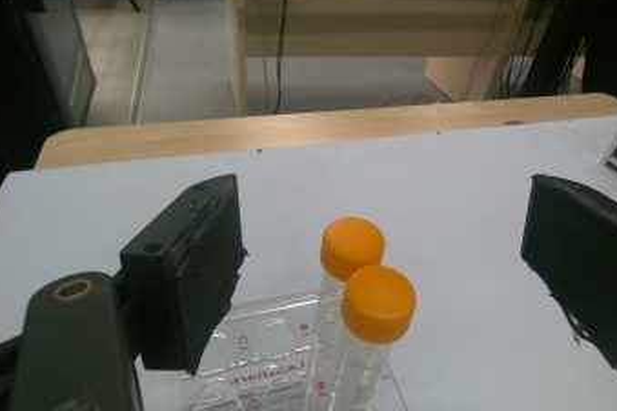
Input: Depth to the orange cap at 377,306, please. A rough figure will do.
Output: 4in
